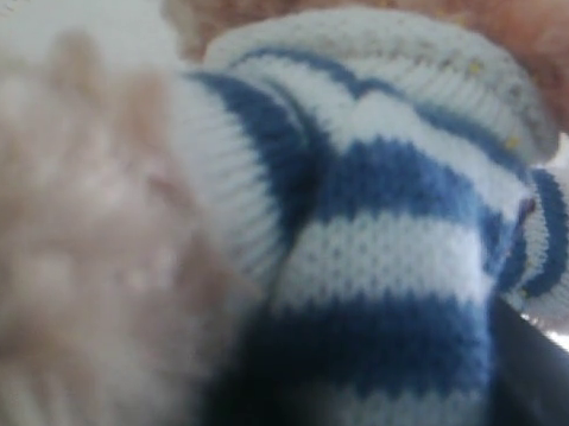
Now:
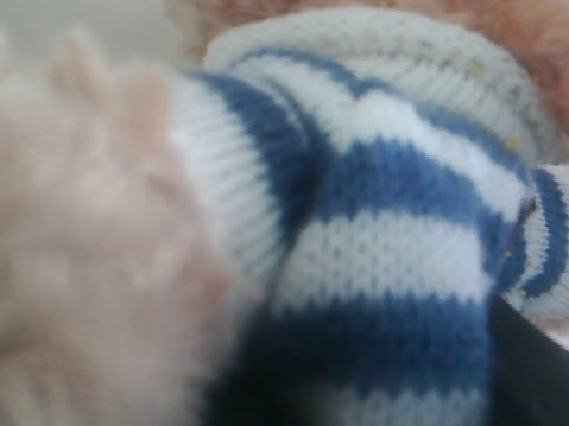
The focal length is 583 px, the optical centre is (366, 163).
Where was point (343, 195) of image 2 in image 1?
moved
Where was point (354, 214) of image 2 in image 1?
moved
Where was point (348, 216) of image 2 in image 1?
moved
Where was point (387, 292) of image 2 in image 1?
moved
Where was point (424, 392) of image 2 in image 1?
moved
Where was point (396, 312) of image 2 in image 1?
moved
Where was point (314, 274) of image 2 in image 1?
moved
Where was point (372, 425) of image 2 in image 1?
moved
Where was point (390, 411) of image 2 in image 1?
moved
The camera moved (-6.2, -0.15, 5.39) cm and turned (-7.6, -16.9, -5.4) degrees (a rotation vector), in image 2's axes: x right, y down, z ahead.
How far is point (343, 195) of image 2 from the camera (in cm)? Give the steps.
In image 1: it moved, so can't triangulate
Depth ≈ 7.5 cm
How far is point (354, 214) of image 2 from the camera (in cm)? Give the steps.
In image 1: it moved, so can't triangulate
Depth ≈ 7.4 cm
